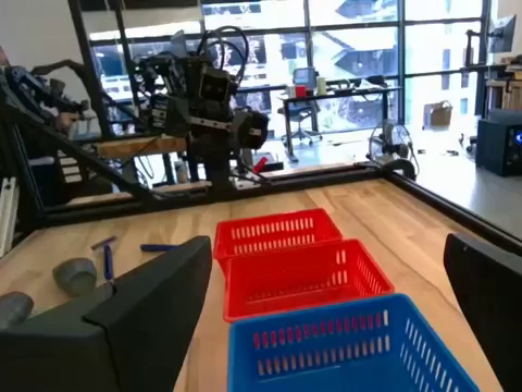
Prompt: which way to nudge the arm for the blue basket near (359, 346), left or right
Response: right

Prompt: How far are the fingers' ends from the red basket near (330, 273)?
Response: about 32.3 cm

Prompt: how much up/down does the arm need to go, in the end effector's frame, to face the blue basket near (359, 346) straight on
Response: down: 17.6 cm

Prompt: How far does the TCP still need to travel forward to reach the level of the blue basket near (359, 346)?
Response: about 14.6 cm

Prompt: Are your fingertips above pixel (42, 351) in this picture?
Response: yes

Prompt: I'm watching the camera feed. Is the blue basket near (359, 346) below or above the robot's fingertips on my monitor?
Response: below

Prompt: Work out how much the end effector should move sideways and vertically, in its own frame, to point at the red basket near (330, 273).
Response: right: 2.2 cm, down: 18.0 cm

